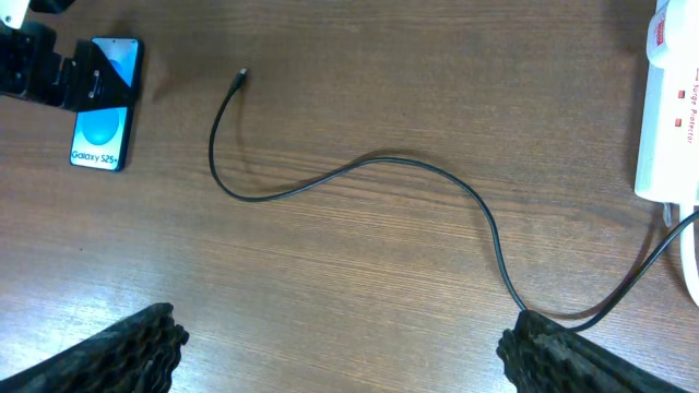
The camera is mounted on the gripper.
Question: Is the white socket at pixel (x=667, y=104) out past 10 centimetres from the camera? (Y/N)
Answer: Y.

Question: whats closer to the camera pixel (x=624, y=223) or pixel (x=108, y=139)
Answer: Pixel (x=624, y=223).

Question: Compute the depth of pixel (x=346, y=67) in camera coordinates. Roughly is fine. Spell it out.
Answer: Thirty-seven centimetres.

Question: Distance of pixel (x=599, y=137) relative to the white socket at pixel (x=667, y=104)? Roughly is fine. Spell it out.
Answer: Five centimetres.

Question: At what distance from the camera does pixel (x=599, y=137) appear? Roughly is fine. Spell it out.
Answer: Thirty-one centimetres.

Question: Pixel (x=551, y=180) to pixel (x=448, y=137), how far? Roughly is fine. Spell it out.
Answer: Ten centimetres.

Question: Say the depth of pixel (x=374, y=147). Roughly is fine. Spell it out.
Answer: Thirty-five centimetres.

